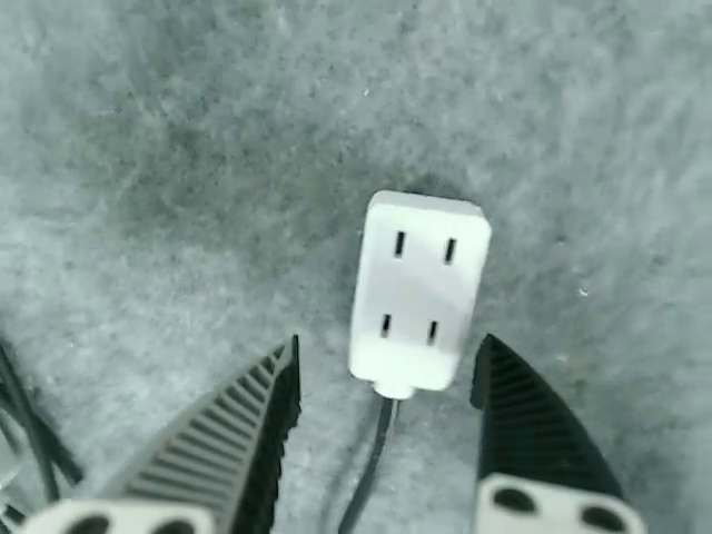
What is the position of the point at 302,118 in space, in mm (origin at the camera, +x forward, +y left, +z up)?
(122, 10, 35)

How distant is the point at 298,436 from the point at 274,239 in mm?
63

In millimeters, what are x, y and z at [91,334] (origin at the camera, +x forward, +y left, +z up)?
(144, 72, -20)

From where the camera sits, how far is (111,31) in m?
0.116

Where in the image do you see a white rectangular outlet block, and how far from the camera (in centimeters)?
(417, 294), 12.0 centimeters

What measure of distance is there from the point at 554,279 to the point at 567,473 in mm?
64

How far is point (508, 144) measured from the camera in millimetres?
122

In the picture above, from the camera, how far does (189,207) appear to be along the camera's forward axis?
0.426 ft

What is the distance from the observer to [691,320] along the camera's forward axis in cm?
13.5

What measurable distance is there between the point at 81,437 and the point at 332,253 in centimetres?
10.1

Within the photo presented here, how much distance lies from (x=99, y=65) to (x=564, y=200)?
4.57 inches

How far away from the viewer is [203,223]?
5.17 inches

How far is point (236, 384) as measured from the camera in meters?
0.101

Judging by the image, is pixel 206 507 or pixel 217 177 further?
pixel 217 177

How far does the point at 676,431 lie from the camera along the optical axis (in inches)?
5.73

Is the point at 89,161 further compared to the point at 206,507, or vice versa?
the point at 89,161

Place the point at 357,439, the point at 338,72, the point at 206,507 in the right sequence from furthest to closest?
the point at 357,439 → the point at 338,72 → the point at 206,507

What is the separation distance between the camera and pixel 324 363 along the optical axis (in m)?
0.144
